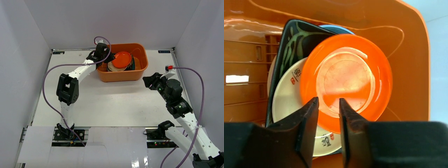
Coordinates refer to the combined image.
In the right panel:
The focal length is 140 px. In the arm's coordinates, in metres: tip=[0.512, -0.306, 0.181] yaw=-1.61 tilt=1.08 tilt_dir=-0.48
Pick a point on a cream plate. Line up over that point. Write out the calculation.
Cream plate: at (286, 99)
Going straight down, the gripper lands at: (328, 100)
Error right in the image ≈ -0.025 m
Error up in the image ≈ -0.001 m
Image right, in the arm's axes = (cos(yaw), sin(yaw)) = (cos(-1.61), sin(-1.61)) = (-0.039, -0.999)
Image up, in the arm's axes = (-sin(yaw), cos(yaw)) = (0.999, -0.039)
Move = error right * image right + error up * image up = -0.025 * (-0.039, -0.999) + (-0.001) * (0.999, -0.039) = (0.000, 0.025) m
Target = tip + move = (0.512, -0.306) + (0.000, 0.025) = (0.512, -0.281) m
Length of the move = sqrt(0.000^2 + 0.025^2) = 0.025 m
Lined up before the move (within 0.02 m)? 0.025 >= 0.02, so no
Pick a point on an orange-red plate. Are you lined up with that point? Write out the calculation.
Orange-red plate: at (346, 78)
Going straight down, the gripper lands at: (328, 100)
Error right in the image ≈ 0.045 m
Error up in the image ≈ 0.028 m
Image right, in the arm's axes = (cos(yaw), sin(yaw)) = (cos(-1.61), sin(-1.61)) = (-0.039, -0.999)
Image up, in the arm's axes = (-sin(yaw), cos(yaw)) = (0.999, -0.039)
Move = error right * image right + error up * image up = 0.045 * (-0.039, -0.999) + 0.028 * (0.999, -0.039) = (0.026, -0.046) m
Target = tip + move = (0.512, -0.306) + (0.026, -0.046) = (0.538, -0.352) m
Length of the move = sqrt(0.026^2 + (-0.046)^2) = 0.053 m
Lined up (within 0.02 m)? 0.053 >= 0.02, so no
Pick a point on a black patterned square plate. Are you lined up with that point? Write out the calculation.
Black patterned square plate: at (294, 38)
Going straight down, the gripper lands at: (328, 100)
Error right in the image ≈ -0.022 m
Error up in the image ≈ 0.077 m
Image right, in the arm's axes = (cos(yaw), sin(yaw)) = (cos(-1.61), sin(-1.61)) = (-0.039, -0.999)
Image up, in the arm's axes = (-sin(yaw), cos(yaw)) = (0.999, -0.039)
Move = error right * image right + error up * image up = -0.022 * (-0.039, -0.999) + 0.077 * (0.999, -0.039) = (0.078, 0.019) m
Target = tip + move = (0.512, -0.306) + (0.078, 0.019) = (0.590, -0.287) m
Length of the move = sqrt(0.078^2 + 0.019^2) = 0.080 m
Lined up (within 0.02 m)? 0.080 >= 0.02, so no
